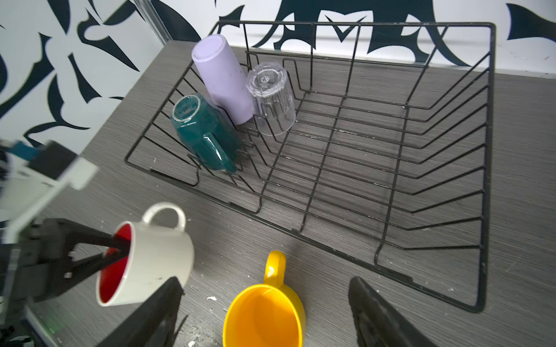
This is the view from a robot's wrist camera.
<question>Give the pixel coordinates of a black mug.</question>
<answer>not in view</answer>
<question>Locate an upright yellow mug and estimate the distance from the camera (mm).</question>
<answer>264,318, 270 millimeters</answer>
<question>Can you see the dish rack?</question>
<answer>yes</answer>
